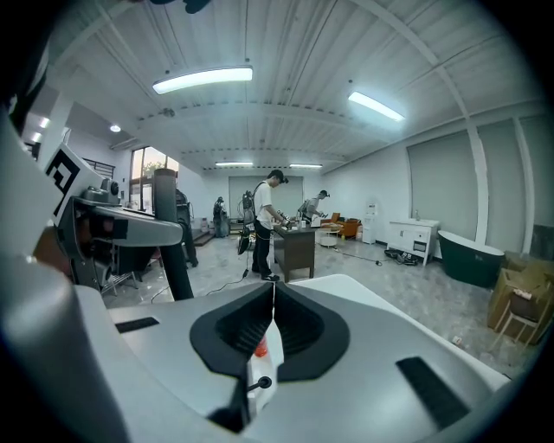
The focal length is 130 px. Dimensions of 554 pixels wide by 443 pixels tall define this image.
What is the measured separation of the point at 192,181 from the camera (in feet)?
16.023

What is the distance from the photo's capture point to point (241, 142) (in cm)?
307.9

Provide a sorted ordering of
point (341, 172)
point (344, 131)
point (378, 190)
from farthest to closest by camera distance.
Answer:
point (341, 172)
point (378, 190)
point (344, 131)

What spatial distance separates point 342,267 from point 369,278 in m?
0.523

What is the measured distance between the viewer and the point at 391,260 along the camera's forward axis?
2.125 meters

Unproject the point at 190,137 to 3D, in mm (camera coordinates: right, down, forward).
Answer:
(-2043, -1930, 2424)

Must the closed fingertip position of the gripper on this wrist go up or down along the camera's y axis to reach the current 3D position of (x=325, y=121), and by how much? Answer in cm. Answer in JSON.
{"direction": "up", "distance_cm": 184.1}

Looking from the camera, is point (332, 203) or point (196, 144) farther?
point (332, 203)

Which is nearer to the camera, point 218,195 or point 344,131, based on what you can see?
point 344,131

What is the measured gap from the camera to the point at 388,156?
2606 millimetres

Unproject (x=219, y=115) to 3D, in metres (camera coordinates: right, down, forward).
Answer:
(-0.956, -1.719, 1.718)

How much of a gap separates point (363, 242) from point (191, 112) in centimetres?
503.9

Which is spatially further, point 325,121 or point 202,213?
point 202,213

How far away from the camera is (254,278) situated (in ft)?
6.477

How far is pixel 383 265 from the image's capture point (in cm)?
200.3

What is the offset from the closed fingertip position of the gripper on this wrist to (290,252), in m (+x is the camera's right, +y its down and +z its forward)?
(0.187, 0.401, 1.665)

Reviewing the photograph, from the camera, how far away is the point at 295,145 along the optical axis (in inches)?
135.92

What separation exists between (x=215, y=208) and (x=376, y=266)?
505.2 centimetres

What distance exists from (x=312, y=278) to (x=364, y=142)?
3672 mm

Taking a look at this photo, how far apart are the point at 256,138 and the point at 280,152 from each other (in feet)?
3.440

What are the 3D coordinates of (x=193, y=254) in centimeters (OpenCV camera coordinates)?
(-157.2, 66.4, 216.4)

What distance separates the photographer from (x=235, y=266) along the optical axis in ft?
7.938

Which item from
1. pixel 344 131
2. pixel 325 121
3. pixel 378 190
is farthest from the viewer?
pixel 378 190

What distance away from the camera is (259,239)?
1.838 meters

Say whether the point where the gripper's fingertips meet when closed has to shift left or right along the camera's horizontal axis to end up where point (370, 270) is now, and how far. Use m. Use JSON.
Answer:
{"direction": "right", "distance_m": 1.636}

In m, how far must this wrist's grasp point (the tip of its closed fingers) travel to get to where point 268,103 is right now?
2.599

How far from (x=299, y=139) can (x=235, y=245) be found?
3.443 m
